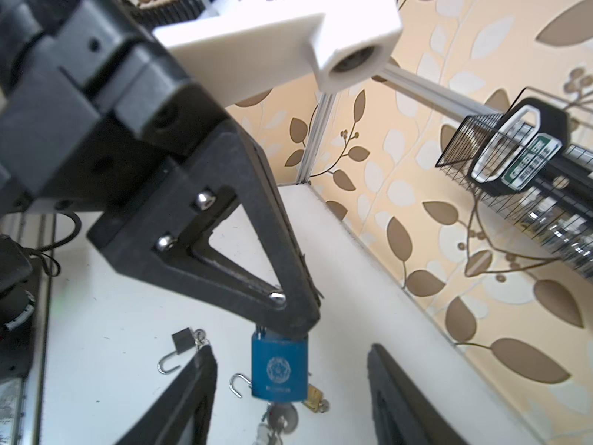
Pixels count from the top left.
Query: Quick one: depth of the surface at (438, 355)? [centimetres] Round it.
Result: 56
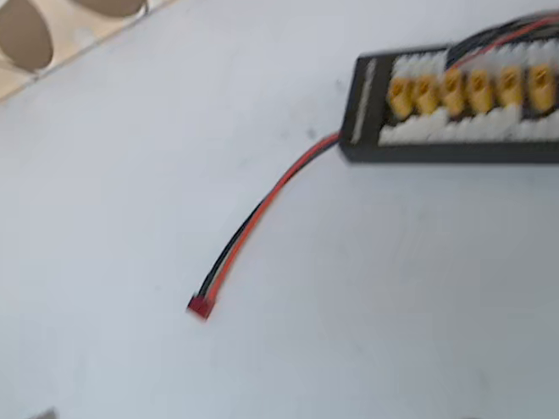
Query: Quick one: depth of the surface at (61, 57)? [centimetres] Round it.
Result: 60
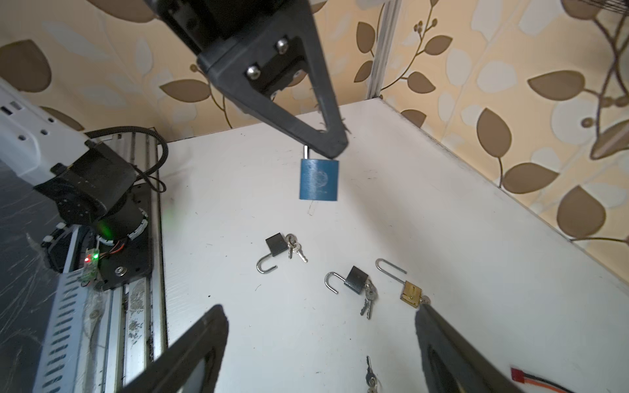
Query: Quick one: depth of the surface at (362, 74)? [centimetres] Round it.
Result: 80
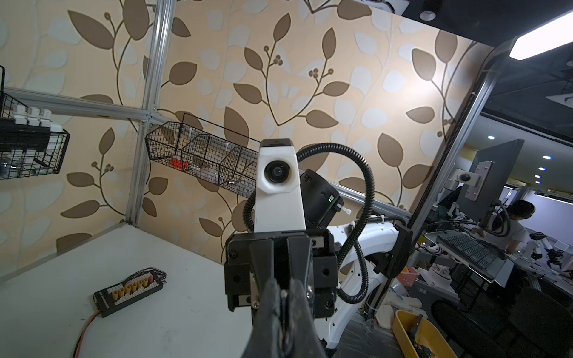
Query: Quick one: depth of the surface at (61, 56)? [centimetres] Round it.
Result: 48
